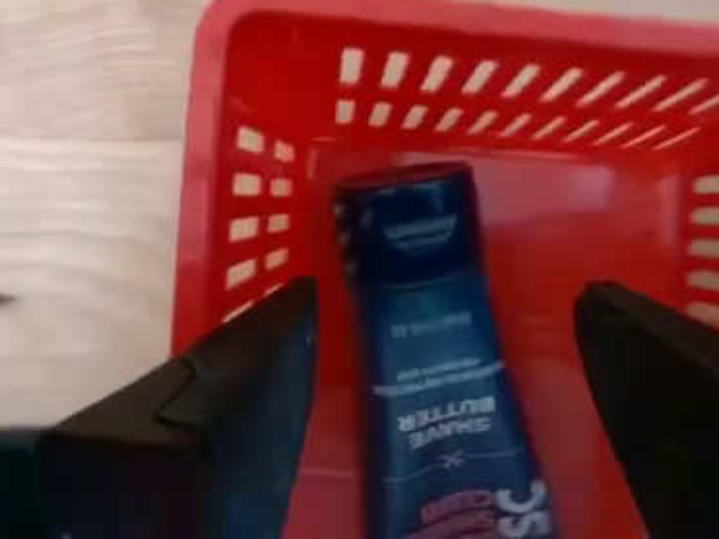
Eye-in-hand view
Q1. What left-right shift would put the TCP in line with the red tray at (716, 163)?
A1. 6.8 centimeters to the right.

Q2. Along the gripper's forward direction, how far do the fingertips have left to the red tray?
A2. About 4.6 centimeters.

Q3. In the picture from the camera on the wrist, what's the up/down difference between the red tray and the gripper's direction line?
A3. 1.1 centimeters up.

